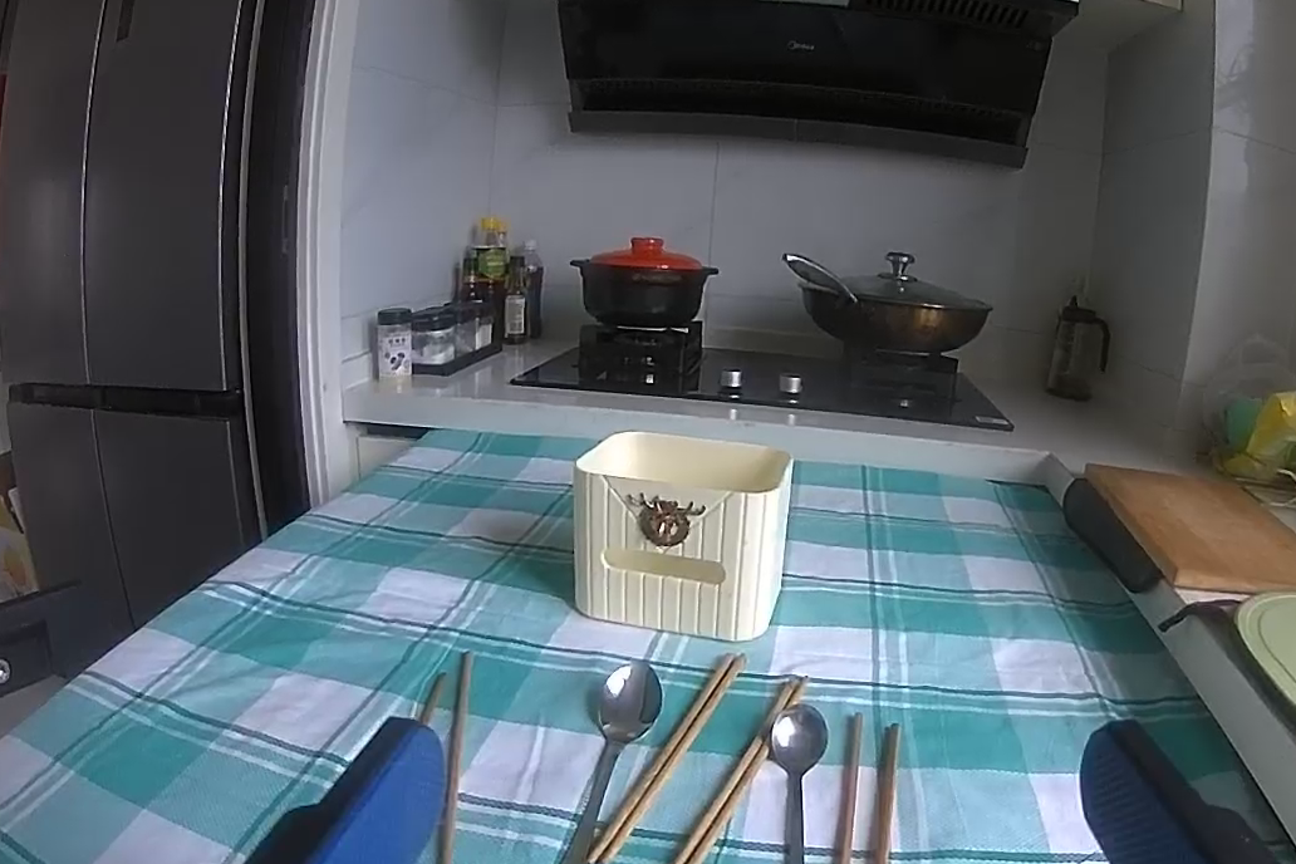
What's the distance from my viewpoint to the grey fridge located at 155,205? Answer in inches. 35.8 in
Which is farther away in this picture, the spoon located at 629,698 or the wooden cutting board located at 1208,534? The wooden cutting board
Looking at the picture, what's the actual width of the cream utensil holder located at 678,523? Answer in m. 0.164 m
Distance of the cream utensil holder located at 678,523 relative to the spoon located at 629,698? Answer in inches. 5.6 in
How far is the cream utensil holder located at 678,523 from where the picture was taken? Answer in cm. 57.4 cm
